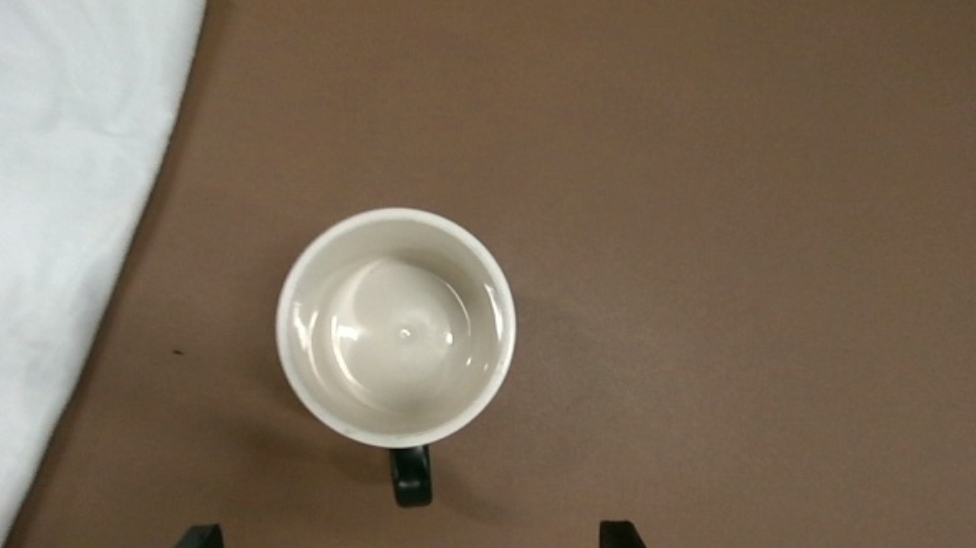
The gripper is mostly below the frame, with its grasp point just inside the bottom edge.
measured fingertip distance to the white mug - 17.7 cm
